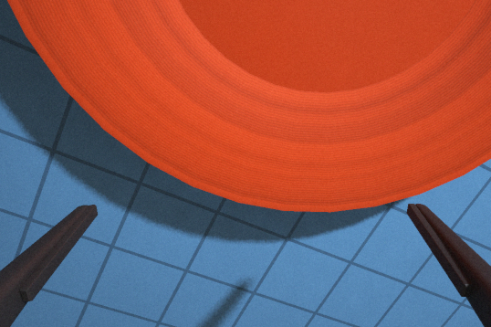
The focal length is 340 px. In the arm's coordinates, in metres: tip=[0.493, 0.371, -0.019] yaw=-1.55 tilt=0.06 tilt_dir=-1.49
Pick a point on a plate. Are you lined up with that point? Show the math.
Plate: at (295, 35)
Spot straight below the gripper: (251, 165)
Error right in the picture ≈ 0.019 m
Error up in the picture ≈ 0.053 m
Picture right, in the arm's axes = (cos(yaw), sin(yaw)) = (cos(-1.55), sin(-1.55)) = (0.021, -1.000)
Picture up, in the arm's axes = (-sin(yaw), cos(yaw)) = (1.000, 0.021)
Move = error right * picture right + error up * picture up = 0.019 * (0.021, -1.000) + 0.053 * (1.000, 0.021) = (0.053, -0.018) m
New position = tip + move = (0.493, 0.371) + (0.053, -0.018) = (0.546, 0.353) m
Length of the move = sqrt(0.053^2 + (-0.018)^2) = 0.056 m
Lined up (within 0.02 m)? 0.056 >= 0.02, so no
